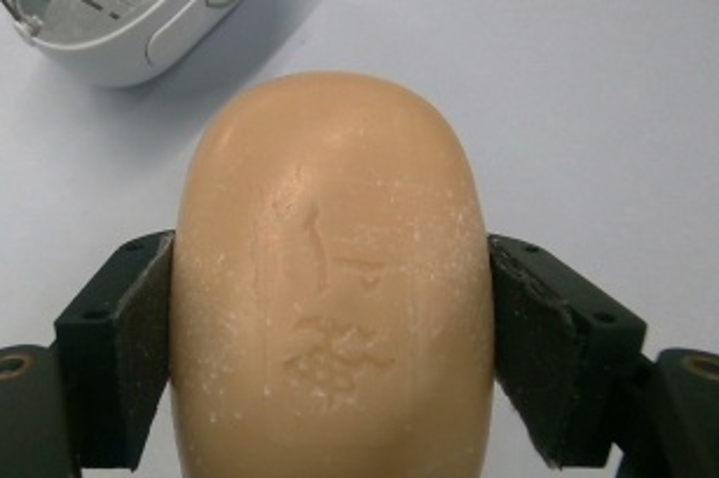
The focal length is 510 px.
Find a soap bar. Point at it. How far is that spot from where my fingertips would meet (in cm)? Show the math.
Where the fingertips would meet: at (317, 259), depth ≈ 10.8 cm
Soap bar: at (331, 277), depth ≈ 7.7 cm
Forward = object depth − fingertip depth = 7.7 − 10.8 = -3.1 cm
Right of the fingertips ≈ 0.1 cm
Down from the fingertips ≈ 0.4 cm
Total distance = √(forward² + right² + down²) = √((-3.1)² + 0.1² + 0.4²) = 3.1 cm
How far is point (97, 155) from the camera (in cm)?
23.2
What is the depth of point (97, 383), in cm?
7.2
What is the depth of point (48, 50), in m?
0.19
